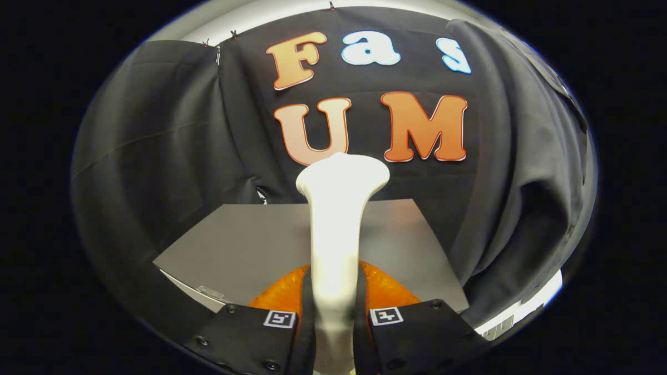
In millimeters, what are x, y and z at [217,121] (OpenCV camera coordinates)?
(-593, -393, 740)

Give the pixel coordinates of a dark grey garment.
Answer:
(529, 166)

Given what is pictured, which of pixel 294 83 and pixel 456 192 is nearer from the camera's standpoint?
pixel 294 83

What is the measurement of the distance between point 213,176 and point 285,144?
0.40 metres

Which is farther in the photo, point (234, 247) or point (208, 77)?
point (208, 77)

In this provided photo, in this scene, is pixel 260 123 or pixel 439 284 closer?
pixel 439 284

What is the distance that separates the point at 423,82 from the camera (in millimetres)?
587

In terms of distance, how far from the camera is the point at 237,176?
87.3cm

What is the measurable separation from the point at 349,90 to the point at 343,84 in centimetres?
4.4

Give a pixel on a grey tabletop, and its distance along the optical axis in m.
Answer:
(240, 249), 0.293 m

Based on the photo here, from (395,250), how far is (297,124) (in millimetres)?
722

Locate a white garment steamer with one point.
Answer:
[337, 233]

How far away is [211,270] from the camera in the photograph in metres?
0.23

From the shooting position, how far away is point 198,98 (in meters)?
0.59

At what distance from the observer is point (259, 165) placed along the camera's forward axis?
91.9 centimetres

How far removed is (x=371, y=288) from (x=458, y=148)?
88.2cm

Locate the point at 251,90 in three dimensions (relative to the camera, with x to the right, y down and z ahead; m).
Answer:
(-0.421, -0.576, 0.739)

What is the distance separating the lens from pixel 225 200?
79.5 cm

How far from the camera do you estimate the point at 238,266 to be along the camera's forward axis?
0.819 feet

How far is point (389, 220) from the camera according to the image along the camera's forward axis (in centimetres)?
35.9
